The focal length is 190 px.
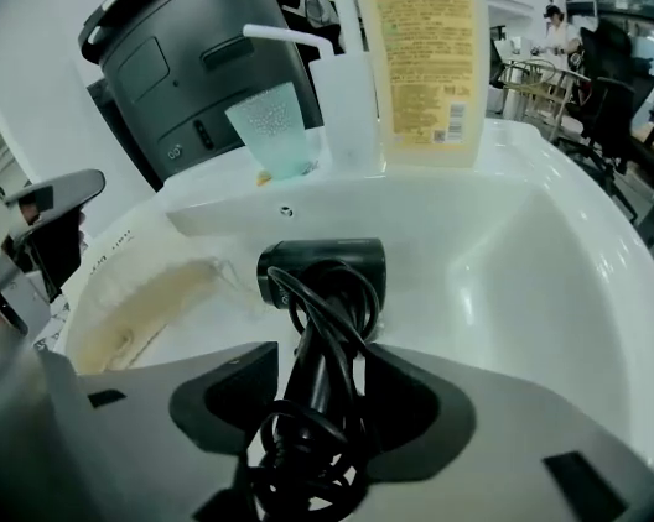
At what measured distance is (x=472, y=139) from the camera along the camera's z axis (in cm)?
12.0

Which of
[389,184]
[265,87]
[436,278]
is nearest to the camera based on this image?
[389,184]

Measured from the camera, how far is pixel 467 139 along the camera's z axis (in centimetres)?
12.2

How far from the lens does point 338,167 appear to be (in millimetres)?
191

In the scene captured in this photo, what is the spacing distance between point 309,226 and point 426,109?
0.180 m

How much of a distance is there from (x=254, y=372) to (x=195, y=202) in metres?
0.298

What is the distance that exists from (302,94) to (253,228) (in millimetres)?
410

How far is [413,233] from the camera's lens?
20.7cm

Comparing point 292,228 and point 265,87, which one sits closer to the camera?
point 292,228

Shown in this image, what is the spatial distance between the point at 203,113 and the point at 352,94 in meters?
0.448

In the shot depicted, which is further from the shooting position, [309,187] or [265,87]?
[265,87]

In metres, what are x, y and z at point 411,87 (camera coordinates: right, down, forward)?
(0.067, -0.134, 0.105)

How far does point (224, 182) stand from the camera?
0.258 meters

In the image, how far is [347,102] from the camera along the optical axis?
13.4 centimetres

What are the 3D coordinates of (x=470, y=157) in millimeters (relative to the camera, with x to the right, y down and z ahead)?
(134, -95, 135)

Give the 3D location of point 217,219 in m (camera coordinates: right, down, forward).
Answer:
(-0.168, -0.063, 0.259)

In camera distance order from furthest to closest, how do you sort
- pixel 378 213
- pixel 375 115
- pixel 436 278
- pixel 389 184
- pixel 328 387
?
pixel 436 278 > pixel 378 213 > pixel 389 184 > pixel 375 115 > pixel 328 387

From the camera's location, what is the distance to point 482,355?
0.181 metres

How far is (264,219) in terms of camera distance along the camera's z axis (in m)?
0.244

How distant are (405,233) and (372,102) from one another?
142 millimetres

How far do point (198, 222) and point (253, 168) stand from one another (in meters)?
0.128

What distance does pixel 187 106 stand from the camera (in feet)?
1.026

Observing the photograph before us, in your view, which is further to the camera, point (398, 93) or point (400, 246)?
point (400, 246)
